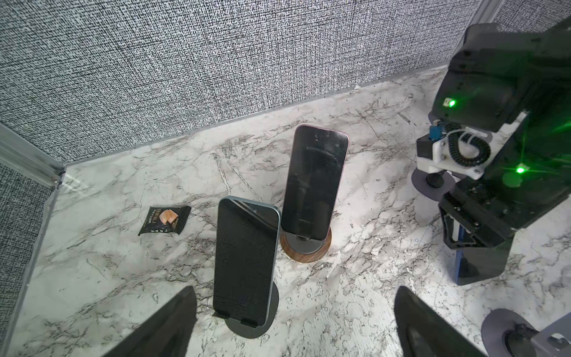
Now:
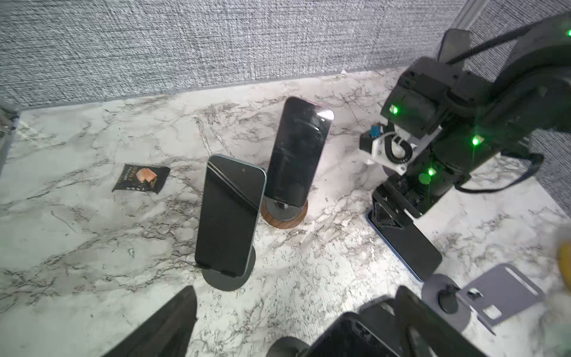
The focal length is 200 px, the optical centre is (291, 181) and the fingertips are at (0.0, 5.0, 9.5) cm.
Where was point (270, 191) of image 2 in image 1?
[287, 224]
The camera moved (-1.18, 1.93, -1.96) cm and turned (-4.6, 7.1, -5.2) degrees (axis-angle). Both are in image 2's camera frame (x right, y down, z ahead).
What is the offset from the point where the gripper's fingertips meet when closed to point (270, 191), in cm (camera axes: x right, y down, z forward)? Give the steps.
In image 1: (287, 224)
Lens distortion: small, but non-square pixels can throw off triangulation
Estimated depth ≈ 30.9 cm
Right of the camera ≈ -3.3 cm
Down from the camera ≈ 1.4 cm
From the fingertips = (right, down, depth) - fingertips = (-3.3, 1.4, 30.9) - (0.0, 5.0, 9.5) = (-3.3, -3.6, 21.4) cm
Would the fingertips close on that exact spot? no
